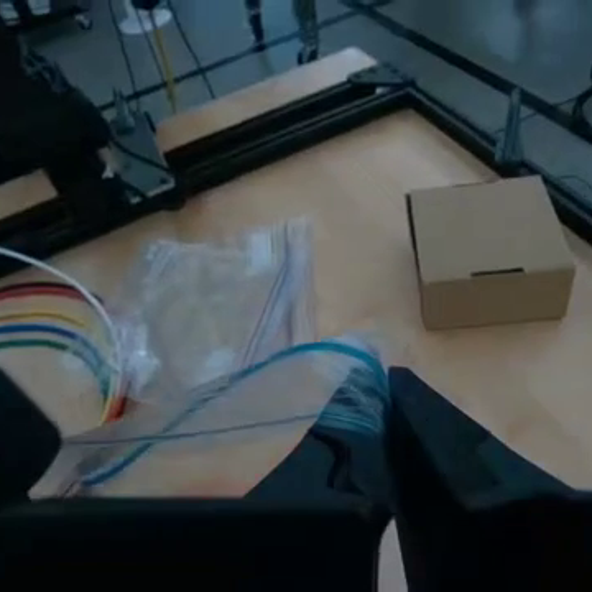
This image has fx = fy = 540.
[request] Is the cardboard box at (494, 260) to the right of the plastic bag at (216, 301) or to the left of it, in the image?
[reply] Right
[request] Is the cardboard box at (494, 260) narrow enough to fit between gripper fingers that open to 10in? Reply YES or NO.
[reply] YES
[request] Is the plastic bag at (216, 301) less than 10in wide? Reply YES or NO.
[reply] YES
